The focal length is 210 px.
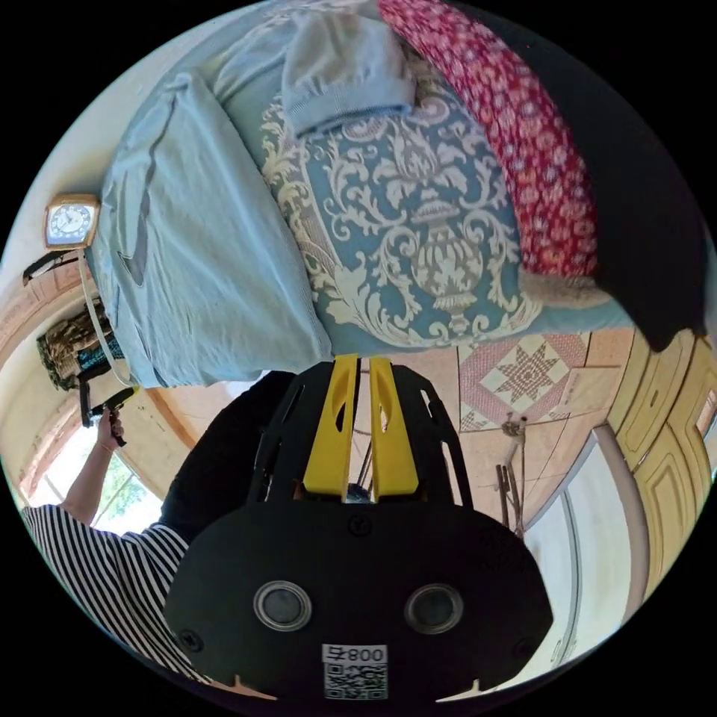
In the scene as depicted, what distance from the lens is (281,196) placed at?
0.200 meters

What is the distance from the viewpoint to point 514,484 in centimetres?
98.1

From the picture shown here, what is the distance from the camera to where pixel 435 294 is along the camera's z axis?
0.212 meters

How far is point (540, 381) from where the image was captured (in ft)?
2.575

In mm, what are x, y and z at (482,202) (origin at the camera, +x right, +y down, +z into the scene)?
(119, -159, 149)

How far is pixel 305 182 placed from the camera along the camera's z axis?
0.606 ft

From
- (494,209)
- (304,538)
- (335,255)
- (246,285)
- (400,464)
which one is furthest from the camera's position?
(246,285)

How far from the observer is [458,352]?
0.843 m

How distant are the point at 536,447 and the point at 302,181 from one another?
1.668 meters

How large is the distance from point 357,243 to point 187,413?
372.2 cm

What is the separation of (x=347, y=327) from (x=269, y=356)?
14.8 cm

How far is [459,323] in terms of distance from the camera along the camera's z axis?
0.220 metres

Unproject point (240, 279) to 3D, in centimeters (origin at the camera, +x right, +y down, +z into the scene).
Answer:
(-18.4, -12.8, 27.1)

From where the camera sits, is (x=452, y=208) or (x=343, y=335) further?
(x=343, y=335)

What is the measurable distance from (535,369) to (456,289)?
901mm

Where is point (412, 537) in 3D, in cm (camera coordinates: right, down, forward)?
(1.3, 4.4, 4.2)

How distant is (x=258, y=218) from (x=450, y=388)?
97.5cm

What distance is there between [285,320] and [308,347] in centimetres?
5.2

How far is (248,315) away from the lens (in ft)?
0.974

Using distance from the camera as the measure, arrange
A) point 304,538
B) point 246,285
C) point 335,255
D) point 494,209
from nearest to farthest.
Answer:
1. point 304,538
2. point 494,209
3. point 335,255
4. point 246,285

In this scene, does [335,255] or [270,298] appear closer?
[335,255]

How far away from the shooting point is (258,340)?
313 mm

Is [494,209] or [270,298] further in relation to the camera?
[270,298]
